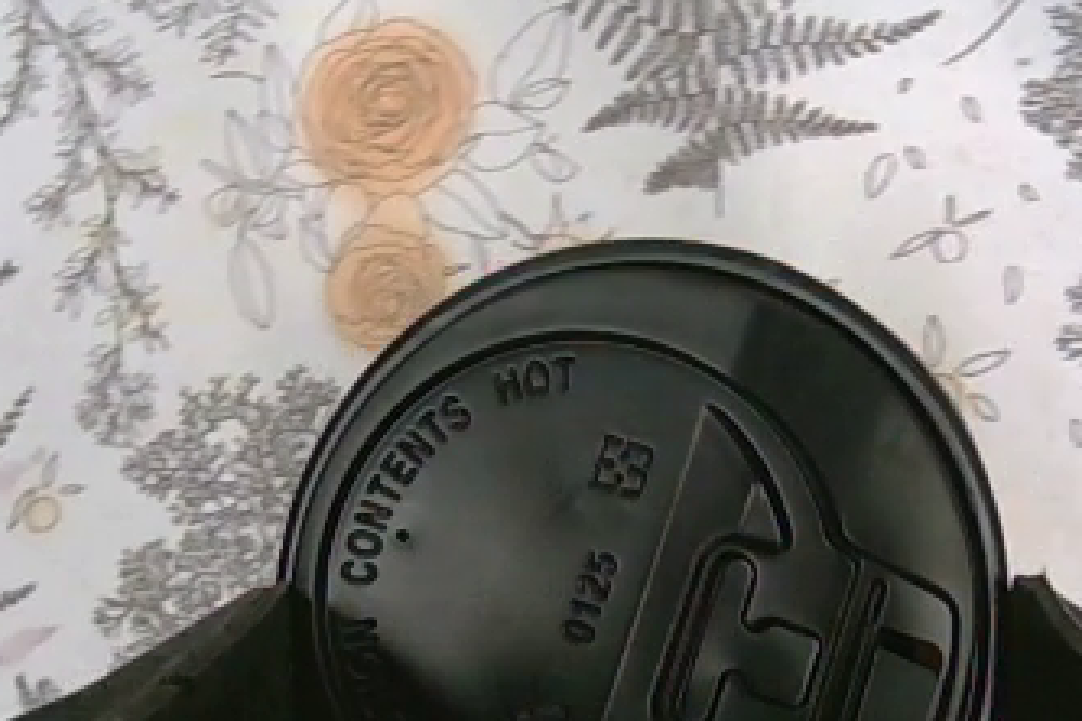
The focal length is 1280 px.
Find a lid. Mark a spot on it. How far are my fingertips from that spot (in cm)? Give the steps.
Where the fingertips would meet: pixel (655, 620), depth ≈ 14.9 cm
Lid: pixel (648, 556), depth ≈ 14.4 cm
Forward = object depth − fingertip depth = 14.4 − 14.9 = -0.5 cm
Right of the fingertips ≈ -0.1 cm
Down from the fingertips ≈ -0.8 cm
Straight-line distance = √(forward² + right² + down²) = √((-0.5)² + (-0.1)² + (-0.8)²) = 0.9 cm
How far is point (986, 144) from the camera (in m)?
0.265
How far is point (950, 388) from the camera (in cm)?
26.0
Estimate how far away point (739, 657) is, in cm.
14.1
